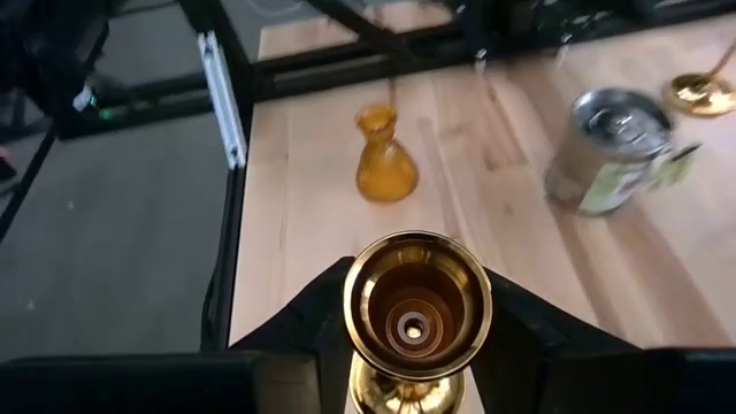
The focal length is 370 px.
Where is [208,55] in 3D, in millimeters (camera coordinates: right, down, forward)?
(-197, -182, 438)

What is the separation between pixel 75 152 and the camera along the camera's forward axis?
1.87 m

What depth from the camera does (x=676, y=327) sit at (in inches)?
11.57

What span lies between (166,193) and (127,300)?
48.1 cm

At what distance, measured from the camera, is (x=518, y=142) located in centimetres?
42.1

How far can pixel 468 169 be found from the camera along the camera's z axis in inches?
16.17

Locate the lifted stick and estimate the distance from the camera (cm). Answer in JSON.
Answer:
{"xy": [419, 308], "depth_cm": 8.6}

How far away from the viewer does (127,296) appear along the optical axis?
53.54 inches

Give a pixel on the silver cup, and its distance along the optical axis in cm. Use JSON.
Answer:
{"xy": [606, 136], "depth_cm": 29.6}

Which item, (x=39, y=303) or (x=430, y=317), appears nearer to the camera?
(x=430, y=317)

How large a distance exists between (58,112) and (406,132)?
475mm

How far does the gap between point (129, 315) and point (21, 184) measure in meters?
1.11

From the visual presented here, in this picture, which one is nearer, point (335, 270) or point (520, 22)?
point (335, 270)

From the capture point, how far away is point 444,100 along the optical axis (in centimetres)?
47.6

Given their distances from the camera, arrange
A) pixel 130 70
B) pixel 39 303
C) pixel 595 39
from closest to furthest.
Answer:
pixel 595 39 < pixel 39 303 < pixel 130 70

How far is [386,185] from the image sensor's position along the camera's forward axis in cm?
39.3

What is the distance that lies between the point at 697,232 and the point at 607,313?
12.1cm

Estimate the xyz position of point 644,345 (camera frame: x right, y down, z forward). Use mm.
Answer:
(213, 108, 290)

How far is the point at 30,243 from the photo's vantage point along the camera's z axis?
5.182 ft
